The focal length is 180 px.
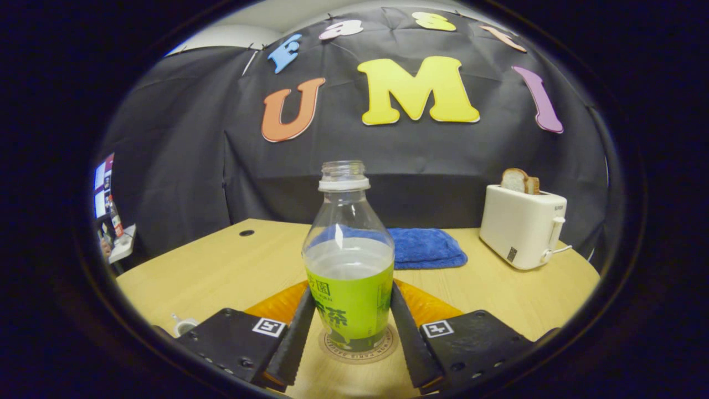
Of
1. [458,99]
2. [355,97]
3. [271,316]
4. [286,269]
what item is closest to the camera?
[271,316]

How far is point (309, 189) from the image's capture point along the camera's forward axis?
62.7cm

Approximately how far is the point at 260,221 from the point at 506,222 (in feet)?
2.81

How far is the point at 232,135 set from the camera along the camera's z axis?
763mm

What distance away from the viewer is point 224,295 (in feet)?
0.70

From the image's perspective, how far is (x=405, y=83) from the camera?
0.43 m

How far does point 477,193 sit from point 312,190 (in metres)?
0.54

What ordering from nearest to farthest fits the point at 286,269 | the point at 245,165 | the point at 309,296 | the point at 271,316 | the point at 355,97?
the point at 271,316
the point at 309,296
the point at 286,269
the point at 355,97
the point at 245,165

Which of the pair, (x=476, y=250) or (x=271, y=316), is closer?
(x=271, y=316)

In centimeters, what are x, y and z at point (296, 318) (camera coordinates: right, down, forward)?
(-3.4, 7.4, 7.6)

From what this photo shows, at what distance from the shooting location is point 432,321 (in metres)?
0.07

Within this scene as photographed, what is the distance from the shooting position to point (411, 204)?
0.50m

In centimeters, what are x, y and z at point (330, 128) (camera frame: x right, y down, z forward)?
(-9.2, -29.8, 55.9)

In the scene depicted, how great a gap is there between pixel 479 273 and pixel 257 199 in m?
0.90

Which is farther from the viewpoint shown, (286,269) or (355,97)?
(355,97)

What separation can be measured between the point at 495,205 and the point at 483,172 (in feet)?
0.41

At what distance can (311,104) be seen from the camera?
57.8cm

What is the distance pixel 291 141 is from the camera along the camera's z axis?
63.0cm

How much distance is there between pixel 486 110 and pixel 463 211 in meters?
0.36

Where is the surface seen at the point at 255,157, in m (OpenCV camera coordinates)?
(-0.479, -0.252, 0.714)

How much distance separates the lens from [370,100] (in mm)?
489

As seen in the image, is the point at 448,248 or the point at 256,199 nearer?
the point at 448,248

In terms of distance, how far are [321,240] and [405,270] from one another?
0.27 metres
